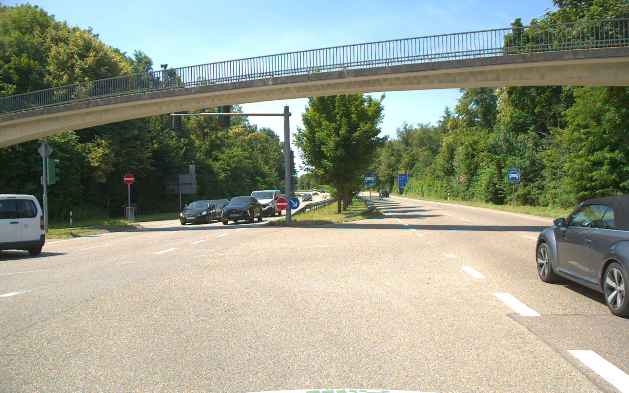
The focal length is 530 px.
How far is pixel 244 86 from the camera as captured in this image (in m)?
23.6

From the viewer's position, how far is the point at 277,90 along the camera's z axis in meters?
24.0

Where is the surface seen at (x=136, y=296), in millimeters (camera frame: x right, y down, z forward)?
(-2828, 1514, 8158)

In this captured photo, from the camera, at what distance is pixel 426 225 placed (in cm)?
2436

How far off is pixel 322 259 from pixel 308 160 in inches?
887

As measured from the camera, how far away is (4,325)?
21.0 ft

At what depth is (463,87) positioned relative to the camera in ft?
71.6

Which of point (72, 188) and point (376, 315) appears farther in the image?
point (72, 188)

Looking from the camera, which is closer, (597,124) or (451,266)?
(451,266)

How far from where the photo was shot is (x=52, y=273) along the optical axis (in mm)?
11356

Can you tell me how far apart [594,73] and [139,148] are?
125 feet

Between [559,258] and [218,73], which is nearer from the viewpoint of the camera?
[559,258]

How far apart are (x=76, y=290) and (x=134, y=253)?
6246mm

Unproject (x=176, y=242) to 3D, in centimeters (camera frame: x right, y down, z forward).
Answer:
(-513, 167, 1892)

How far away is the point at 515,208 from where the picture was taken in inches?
1458

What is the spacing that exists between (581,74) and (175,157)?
1752 inches

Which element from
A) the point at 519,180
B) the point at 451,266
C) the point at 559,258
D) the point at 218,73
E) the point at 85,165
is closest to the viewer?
the point at 559,258

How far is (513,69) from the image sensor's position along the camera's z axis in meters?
20.3

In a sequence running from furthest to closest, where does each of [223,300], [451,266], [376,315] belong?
1. [451,266]
2. [223,300]
3. [376,315]

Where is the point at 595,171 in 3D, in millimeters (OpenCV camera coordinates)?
(15015, -1156, 28783)

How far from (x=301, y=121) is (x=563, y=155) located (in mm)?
17326

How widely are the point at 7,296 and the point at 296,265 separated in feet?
17.7

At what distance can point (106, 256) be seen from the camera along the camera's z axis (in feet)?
48.3
